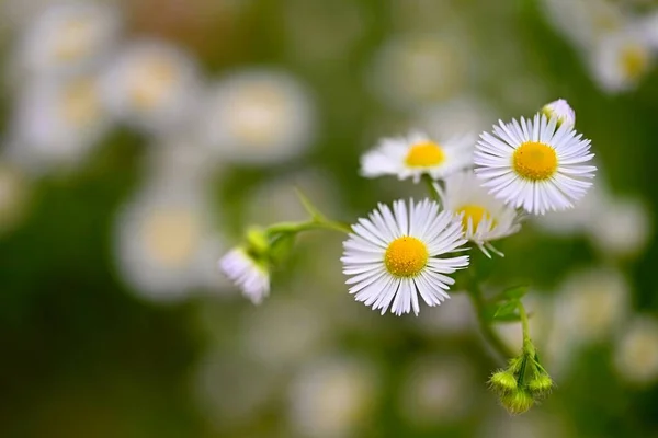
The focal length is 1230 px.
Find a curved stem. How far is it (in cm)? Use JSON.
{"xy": [486, 324], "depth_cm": 18.7}
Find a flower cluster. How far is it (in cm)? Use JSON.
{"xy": [446, 225], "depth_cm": 16.8}
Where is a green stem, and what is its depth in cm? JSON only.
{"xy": [307, 227], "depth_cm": 18.3}
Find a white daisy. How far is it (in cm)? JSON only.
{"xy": [403, 256], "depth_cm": 16.9}
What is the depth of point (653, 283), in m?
0.257
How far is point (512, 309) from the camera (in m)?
0.177
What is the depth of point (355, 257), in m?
0.170
